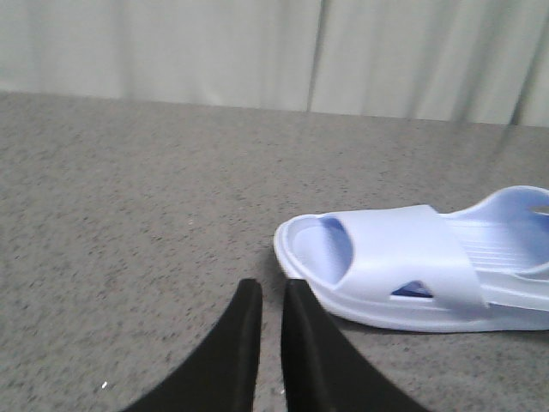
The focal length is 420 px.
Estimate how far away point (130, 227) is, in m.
0.335
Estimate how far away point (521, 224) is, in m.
0.342
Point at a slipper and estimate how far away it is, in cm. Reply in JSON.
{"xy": [414, 268], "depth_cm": 26.9}
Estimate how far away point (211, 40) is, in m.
0.546
